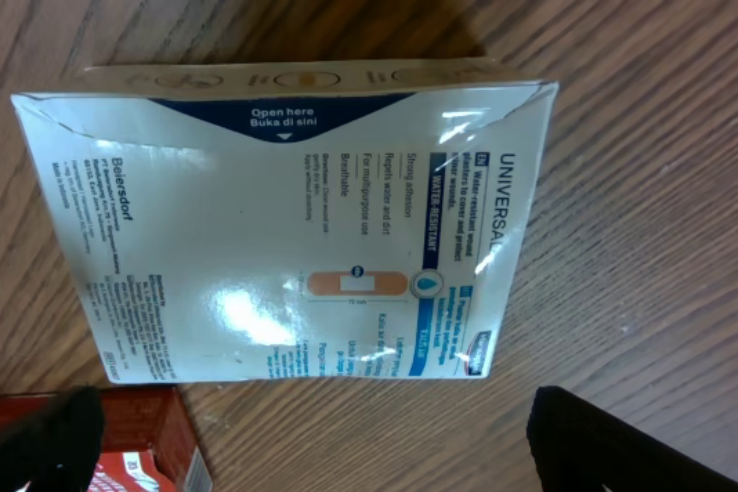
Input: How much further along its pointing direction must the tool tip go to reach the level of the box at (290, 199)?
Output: 23 millimetres
